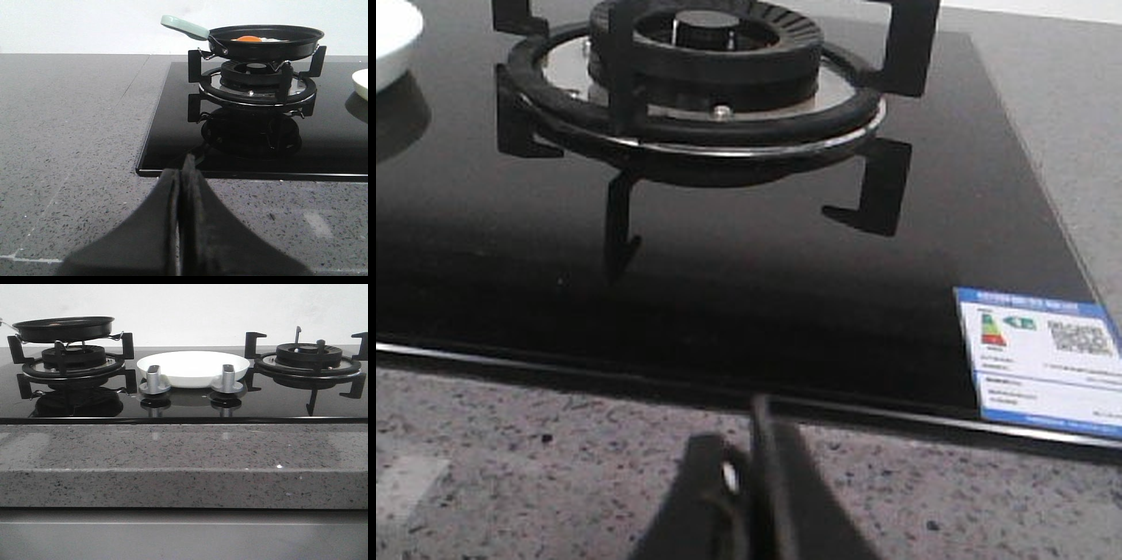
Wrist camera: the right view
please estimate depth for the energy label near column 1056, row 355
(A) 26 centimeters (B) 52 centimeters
A

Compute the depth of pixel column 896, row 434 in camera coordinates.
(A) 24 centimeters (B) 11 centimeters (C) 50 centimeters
A

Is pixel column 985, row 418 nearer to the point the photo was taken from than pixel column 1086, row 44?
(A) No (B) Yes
B

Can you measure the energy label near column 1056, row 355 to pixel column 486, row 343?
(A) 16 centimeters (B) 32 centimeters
A

